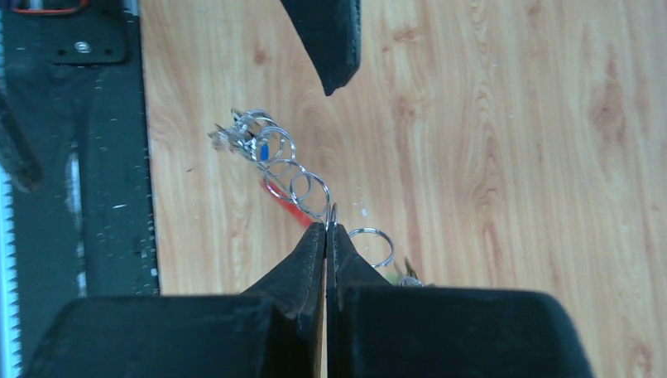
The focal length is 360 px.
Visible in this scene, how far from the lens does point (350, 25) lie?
0.106 meters

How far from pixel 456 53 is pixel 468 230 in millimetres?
208

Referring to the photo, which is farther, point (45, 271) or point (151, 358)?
point (45, 271)

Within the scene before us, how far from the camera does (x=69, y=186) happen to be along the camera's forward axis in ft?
1.058

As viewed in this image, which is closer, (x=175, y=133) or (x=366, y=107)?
(x=175, y=133)

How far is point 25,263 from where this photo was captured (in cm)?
31.1

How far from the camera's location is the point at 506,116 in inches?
16.96

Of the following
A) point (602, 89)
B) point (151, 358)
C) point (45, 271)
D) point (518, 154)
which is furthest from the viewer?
point (602, 89)

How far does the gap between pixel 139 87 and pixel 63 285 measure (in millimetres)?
198

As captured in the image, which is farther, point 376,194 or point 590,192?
point 590,192

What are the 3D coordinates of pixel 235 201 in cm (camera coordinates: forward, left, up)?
(35.8, 9.9, -1.2)

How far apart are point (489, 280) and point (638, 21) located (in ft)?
1.342

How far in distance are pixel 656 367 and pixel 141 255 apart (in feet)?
2.036

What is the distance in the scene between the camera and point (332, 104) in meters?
0.386

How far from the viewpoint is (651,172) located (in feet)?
1.542

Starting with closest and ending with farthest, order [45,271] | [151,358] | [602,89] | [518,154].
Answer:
[151,358]
[45,271]
[518,154]
[602,89]

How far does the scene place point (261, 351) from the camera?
34 mm

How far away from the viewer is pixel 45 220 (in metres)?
0.316

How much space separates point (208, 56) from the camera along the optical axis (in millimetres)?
362

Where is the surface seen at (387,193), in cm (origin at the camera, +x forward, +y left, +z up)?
(39.2, -5.9, -0.5)

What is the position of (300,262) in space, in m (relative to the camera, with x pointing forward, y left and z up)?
(0.099, 0.009, -0.020)

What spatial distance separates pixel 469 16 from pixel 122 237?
17.93 inches

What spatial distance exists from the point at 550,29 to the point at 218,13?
0.406 metres
